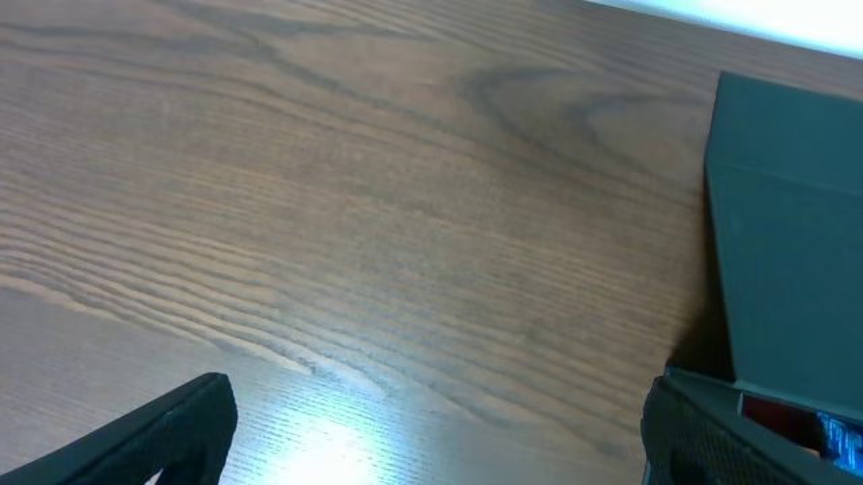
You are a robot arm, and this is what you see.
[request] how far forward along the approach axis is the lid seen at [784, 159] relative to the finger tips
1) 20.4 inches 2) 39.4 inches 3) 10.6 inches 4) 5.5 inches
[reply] 3
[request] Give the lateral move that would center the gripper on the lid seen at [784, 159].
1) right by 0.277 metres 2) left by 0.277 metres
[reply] 1
